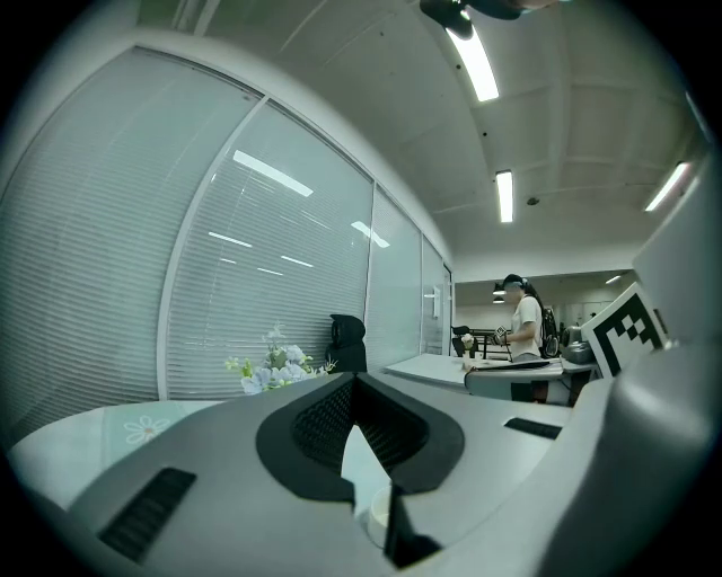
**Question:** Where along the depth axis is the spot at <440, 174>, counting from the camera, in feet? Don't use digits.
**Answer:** Eight feet.

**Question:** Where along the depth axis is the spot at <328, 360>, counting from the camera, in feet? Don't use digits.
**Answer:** Two feet.

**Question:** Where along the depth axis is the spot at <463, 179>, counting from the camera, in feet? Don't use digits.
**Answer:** Eight feet.

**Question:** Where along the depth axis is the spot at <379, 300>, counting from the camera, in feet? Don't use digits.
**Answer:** Four feet.

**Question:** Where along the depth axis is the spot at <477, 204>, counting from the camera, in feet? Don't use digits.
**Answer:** Eight feet.

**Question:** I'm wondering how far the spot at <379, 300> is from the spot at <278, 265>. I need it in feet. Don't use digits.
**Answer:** Three feet.

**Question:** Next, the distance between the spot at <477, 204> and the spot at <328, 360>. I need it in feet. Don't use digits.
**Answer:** Eleven feet.

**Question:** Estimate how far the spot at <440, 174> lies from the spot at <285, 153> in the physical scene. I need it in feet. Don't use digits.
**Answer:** Nine feet.

